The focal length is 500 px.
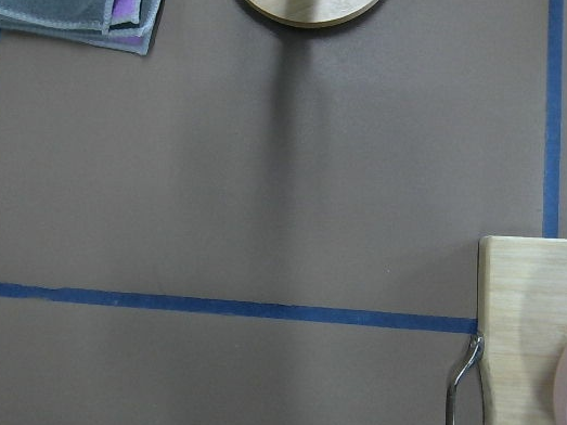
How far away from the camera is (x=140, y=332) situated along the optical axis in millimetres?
340

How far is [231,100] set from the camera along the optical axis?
0.35 metres

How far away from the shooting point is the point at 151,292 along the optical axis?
34.3cm

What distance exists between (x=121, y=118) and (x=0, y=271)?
13.6cm

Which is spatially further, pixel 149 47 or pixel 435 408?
pixel 149 47

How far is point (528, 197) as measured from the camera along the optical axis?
337 millimetres

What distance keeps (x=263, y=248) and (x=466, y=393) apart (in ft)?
0.53

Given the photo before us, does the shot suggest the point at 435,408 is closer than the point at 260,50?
Yes

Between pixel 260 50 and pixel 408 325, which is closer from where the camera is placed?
pixel 408 325

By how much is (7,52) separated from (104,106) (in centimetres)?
8.5

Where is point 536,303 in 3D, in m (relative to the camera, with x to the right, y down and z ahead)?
(0.158, 0.057, 0.315)

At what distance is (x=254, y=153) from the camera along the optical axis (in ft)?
1.14

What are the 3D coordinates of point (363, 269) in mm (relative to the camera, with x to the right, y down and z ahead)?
(54, 38, 338)

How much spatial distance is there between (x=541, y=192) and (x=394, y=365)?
152 millimetres

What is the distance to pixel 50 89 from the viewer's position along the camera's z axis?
359 mm

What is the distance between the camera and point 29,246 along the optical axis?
1.145 feet

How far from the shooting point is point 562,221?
33.5cm

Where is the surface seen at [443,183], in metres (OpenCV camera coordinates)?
(0.109, -0.019, 0.341)

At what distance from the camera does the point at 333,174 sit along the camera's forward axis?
34.5cm

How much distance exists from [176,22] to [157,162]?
0.10m

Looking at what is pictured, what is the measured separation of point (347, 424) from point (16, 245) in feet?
0.84
